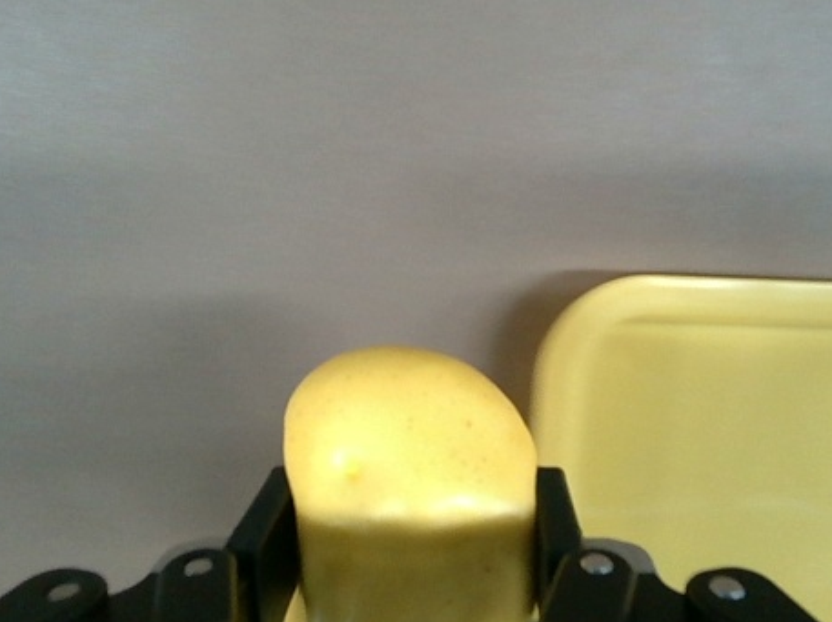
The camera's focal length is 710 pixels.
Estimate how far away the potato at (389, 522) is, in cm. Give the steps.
True span: about 4.5 cm
Opposite edges: (297, 521), (534, 524)
Span in pixels = sqrt((534 - 297)^2 + (524 - 521)^2) = 237 px
Distance from the camera = focal length * true span / span in pixels = 710 * 4.5 / 237 = 13.5 cm
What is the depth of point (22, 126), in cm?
23.2
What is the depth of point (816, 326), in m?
0.24
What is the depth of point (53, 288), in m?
0.24
